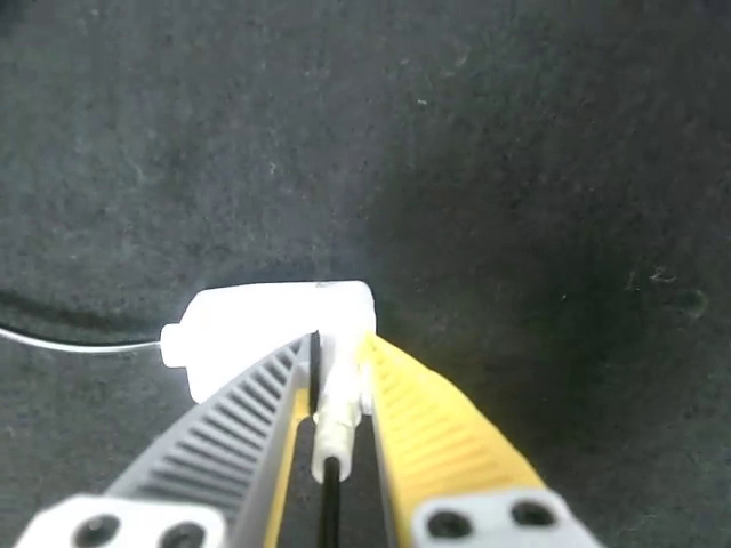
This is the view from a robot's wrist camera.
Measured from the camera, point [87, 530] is 7cm away.
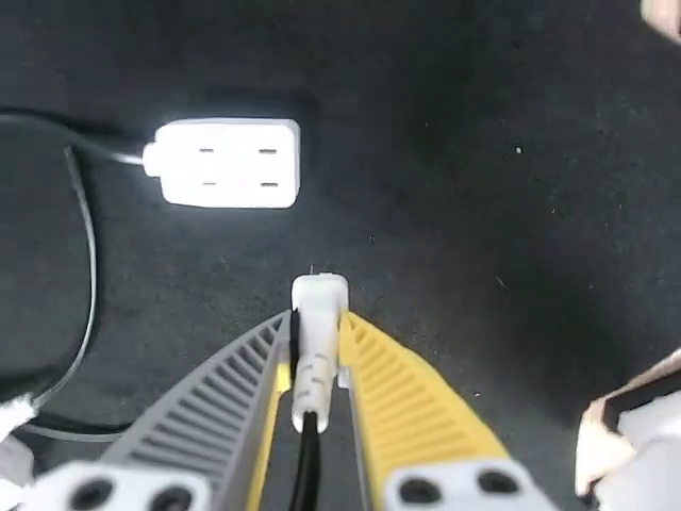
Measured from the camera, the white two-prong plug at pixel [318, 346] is 12cm away.
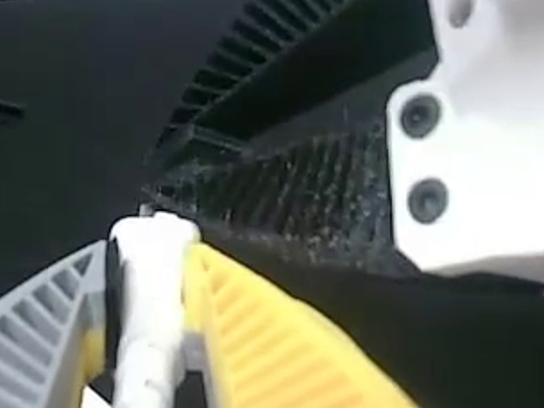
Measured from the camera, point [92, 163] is 36cm away.
